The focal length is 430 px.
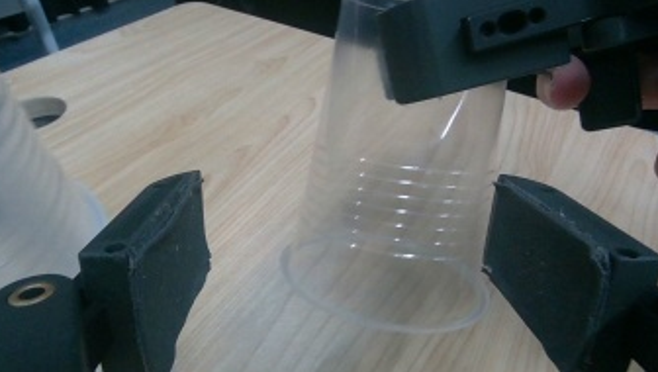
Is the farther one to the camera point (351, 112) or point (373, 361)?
point (373, 361)

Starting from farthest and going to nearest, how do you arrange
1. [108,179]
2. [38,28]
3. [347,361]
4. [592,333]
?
[38,28] → [108,179] → [347,361] → [592,333]

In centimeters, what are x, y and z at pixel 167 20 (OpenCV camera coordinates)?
(-17.9, -18.3, 46.1)

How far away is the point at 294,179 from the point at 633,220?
202 millimetres

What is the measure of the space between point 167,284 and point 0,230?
41 millimetres

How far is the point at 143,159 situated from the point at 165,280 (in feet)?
0.76

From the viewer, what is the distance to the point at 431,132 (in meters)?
0.12

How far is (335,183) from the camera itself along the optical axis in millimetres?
127

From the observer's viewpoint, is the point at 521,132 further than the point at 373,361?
Yes

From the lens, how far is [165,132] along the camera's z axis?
0.30m

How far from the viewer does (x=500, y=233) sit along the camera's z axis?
0.327 ft

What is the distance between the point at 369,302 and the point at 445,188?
104 mm

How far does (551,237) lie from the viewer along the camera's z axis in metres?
0.08

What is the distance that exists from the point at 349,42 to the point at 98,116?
271 mm

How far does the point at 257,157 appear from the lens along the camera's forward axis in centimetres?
28.6

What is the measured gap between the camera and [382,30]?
106mm

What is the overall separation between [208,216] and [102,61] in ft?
0.78

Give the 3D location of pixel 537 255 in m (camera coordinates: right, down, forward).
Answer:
(0.042, 0.014, 0.087)

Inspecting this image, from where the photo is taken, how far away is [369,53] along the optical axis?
11.5 cm

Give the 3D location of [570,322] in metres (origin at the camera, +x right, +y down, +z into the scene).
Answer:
(0.043, 0.024, 0.078)

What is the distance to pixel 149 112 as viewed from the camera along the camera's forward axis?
324 mm

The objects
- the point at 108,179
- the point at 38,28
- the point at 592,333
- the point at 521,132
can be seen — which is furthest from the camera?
the point at 38,28

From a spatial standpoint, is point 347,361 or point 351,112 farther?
point 347,361
